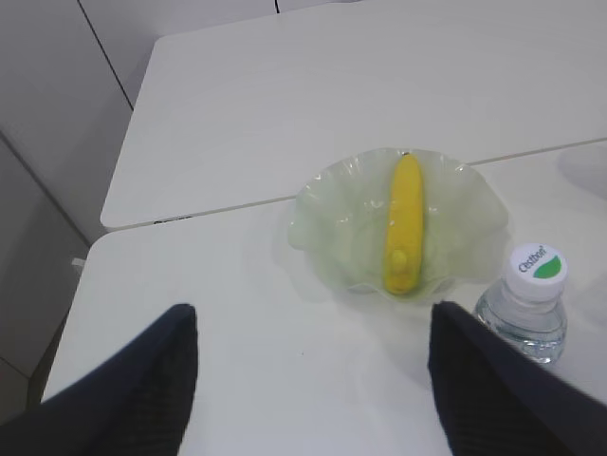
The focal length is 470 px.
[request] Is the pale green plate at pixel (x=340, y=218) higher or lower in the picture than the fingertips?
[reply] Higher
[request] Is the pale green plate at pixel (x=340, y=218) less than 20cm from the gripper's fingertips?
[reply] No
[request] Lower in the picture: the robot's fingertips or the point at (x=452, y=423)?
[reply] The point at (x=452, y=423)
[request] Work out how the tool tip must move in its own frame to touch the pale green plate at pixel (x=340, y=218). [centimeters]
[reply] right by 3.7, down by 12.4 and forward by 40.6
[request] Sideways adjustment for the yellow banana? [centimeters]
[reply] right by 10.1
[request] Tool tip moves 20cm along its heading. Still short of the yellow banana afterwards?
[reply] Yes
